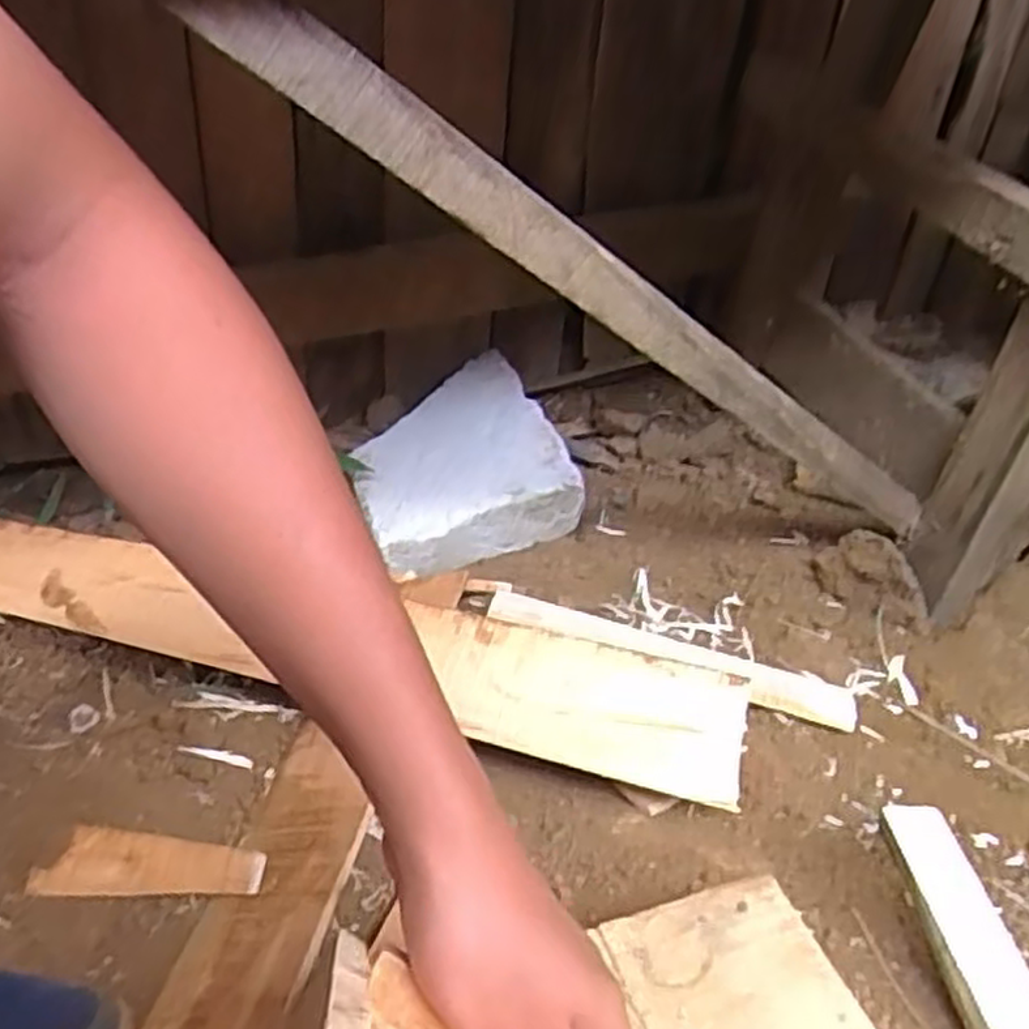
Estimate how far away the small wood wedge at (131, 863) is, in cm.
56.7
